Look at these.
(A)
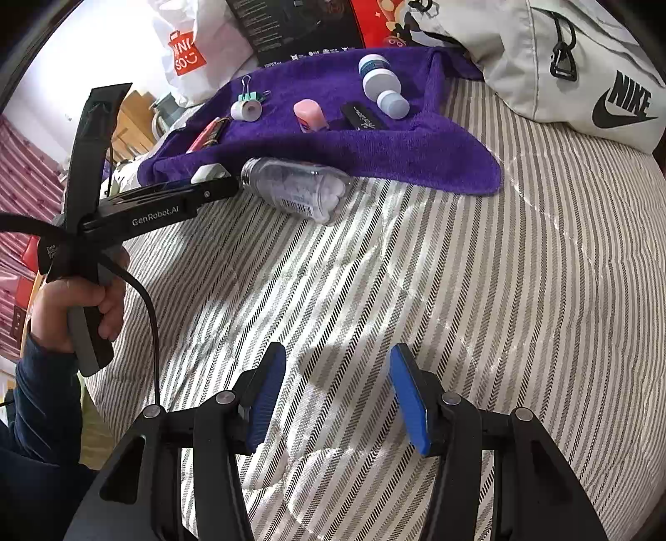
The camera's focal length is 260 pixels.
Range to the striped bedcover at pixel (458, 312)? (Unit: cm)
About 12.4 cm.
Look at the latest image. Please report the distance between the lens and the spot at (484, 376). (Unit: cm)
It's roughly 10.7 cm from the lens.
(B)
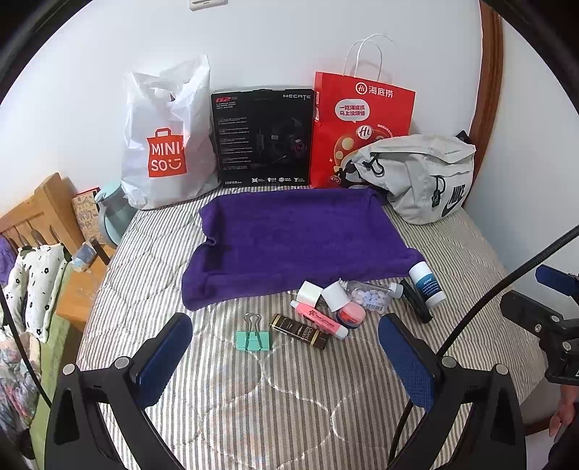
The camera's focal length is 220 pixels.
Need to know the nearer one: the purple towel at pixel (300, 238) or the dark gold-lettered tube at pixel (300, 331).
The nearer one is the dark gold-lettered tube.
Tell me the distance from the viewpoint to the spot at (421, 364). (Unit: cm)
The spot at (421, 364) sits about 6.5 cm away.
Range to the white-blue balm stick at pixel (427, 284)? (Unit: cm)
The white-blue balm stick at pixel (427, 284) sits about 29.5 cm away.
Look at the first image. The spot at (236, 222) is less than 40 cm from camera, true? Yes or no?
Yes.
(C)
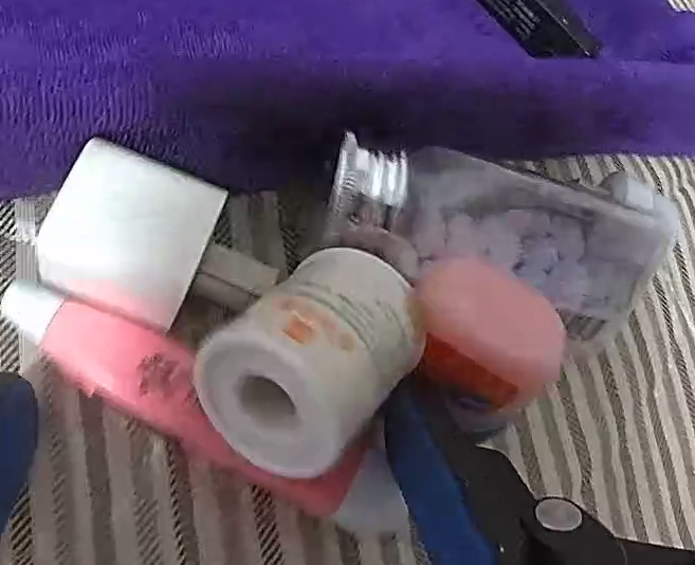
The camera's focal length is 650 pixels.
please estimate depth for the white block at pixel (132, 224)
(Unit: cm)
Roughly 10.8 cm.
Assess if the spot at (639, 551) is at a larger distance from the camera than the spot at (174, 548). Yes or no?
No.
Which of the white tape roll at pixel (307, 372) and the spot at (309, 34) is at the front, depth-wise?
The white tape roll at pixel (307, 372) is nearer the lens.
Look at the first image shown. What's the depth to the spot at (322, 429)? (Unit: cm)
It's roughly 11.9 cm from the lens.
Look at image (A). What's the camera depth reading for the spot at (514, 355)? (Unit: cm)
It's roughly 10.6 cm from the lens.
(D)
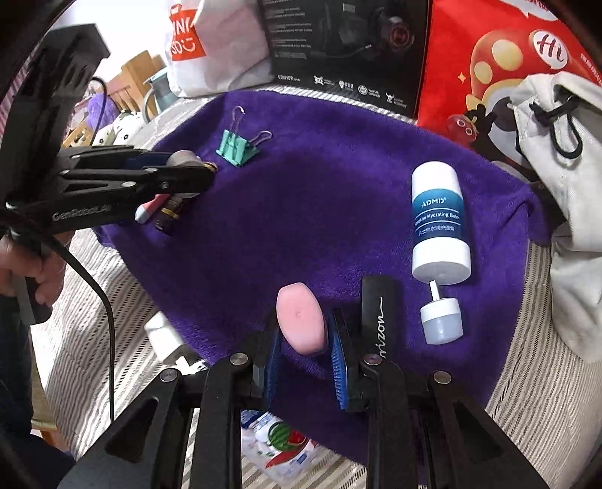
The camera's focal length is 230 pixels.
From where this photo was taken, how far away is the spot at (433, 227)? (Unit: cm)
The camera is 11.3 cm from the spot at (433, 227).
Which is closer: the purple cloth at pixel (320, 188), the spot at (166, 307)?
The spot at (166, 307) is nearer.
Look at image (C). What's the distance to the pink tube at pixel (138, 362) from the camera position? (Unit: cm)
That's 11.4 cm.
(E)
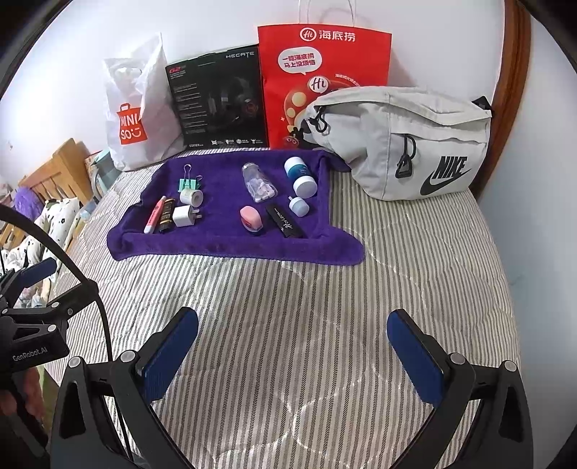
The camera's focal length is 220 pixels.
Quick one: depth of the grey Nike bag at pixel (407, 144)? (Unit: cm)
It's about 26.3 cm away.
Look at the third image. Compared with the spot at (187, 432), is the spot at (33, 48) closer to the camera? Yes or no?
No.
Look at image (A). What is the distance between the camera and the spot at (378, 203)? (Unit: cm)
16.4 cm, roughly.
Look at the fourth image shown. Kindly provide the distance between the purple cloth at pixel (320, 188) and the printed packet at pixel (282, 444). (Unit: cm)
Close to 16.9 cm.
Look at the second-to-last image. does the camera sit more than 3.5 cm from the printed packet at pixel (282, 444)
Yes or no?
Yes.
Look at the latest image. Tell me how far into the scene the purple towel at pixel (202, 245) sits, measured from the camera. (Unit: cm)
Approximately 27.4 cm.
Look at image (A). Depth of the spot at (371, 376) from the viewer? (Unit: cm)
Approximately 12.3 cm.
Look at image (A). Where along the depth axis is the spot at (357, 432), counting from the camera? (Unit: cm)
I'd estimate 11.4 cm.
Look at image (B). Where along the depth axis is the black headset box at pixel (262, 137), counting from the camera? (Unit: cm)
It's roughly 43.2 cm from the lens.
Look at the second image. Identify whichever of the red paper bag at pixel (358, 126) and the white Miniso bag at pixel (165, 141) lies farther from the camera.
The red paper bag is further.
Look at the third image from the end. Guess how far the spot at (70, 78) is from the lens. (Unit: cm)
Depth: 10.3 cm.
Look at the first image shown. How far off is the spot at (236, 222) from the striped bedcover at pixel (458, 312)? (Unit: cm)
Straight line: 17.7 cm.
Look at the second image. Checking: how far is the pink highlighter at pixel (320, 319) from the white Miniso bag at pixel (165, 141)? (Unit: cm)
The distance is about 41.9 cm.
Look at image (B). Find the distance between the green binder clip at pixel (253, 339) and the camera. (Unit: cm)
Maybe 26.2 cm.
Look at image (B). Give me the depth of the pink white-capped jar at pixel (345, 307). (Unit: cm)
I'd estimate 27.0 cm.
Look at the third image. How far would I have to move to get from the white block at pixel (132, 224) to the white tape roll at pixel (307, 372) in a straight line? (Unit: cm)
My estimate is 4.1 cm.
